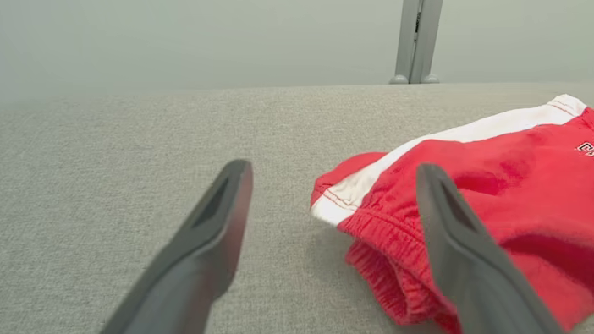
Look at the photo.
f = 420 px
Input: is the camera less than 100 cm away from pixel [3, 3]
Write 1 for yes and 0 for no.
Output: 1
